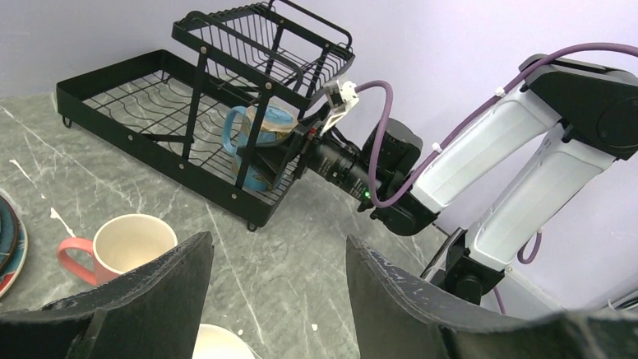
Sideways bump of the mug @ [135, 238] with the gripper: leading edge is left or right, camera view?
left
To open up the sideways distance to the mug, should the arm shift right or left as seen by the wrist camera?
right
